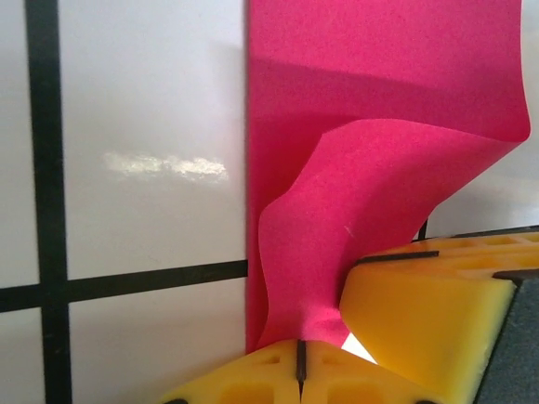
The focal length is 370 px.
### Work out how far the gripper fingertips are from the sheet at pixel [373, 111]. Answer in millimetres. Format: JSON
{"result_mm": 66}

